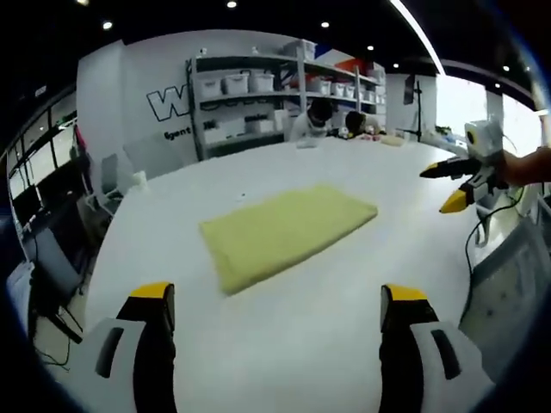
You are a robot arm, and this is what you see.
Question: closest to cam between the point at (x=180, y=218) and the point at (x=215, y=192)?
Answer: point at (x=180, y=218)

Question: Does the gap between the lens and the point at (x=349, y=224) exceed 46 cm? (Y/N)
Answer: N

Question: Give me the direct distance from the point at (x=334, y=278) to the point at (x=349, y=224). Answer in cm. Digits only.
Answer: 14.5

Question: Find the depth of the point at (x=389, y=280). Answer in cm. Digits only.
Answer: 22.9

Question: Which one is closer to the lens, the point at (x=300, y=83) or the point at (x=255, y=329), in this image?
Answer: point at (x=255, y=329)

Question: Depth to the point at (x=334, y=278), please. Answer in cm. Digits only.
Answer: 25.3

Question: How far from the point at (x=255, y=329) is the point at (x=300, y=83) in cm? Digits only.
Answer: 276.7

